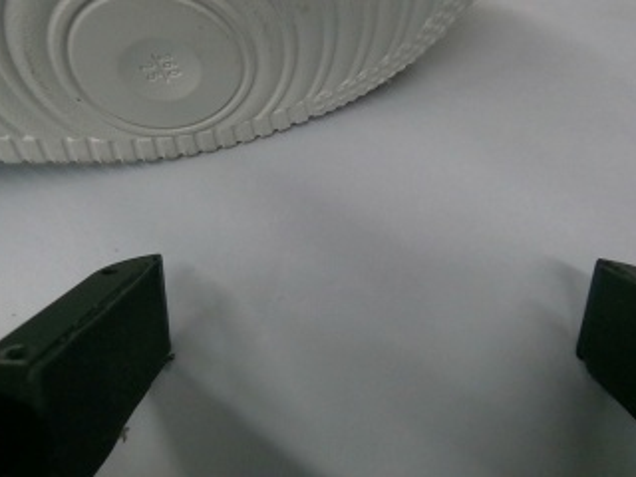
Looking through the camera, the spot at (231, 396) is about 9.6 cm away.
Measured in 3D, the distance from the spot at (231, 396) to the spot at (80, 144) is 7.3 cm.
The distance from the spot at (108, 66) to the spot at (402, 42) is 7.4 cm.
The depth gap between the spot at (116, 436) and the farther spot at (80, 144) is 4.1 cm.
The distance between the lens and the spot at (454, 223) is 11.3 cm.
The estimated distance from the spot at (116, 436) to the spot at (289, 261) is 5.4 cm.
